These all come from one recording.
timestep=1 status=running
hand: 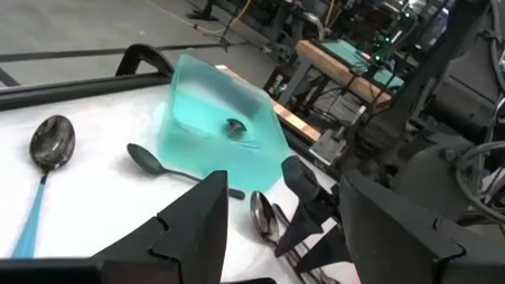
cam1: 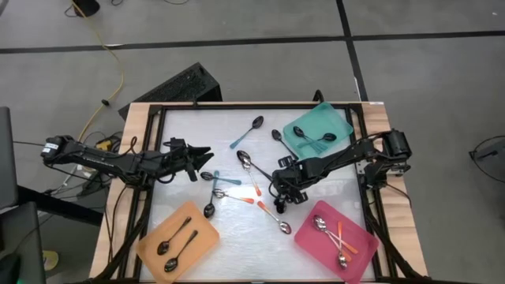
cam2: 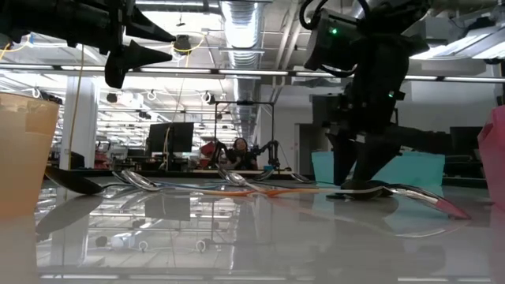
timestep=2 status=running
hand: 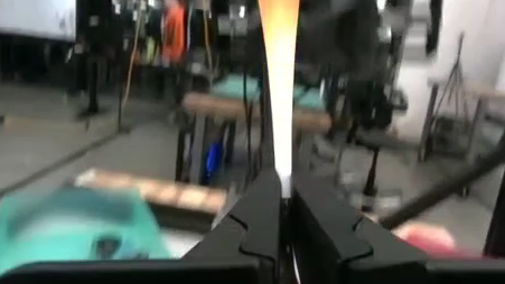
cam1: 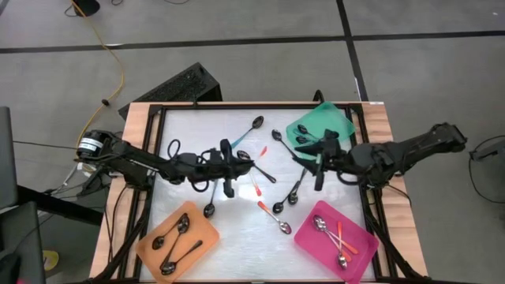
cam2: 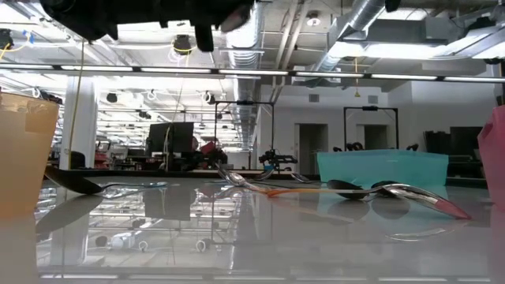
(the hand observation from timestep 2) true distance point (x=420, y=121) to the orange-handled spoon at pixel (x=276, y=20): 4.5 m
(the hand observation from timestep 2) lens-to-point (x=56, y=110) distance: 4.0 m
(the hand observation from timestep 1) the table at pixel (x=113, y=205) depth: 0.4 m
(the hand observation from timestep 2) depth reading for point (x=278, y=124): 0.1 m
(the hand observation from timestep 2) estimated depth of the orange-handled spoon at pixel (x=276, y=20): 0.1 m
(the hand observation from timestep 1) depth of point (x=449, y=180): 0.3 m
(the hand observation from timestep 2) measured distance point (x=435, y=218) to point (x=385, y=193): 0.4 m
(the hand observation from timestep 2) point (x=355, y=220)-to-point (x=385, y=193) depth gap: 2.8 m
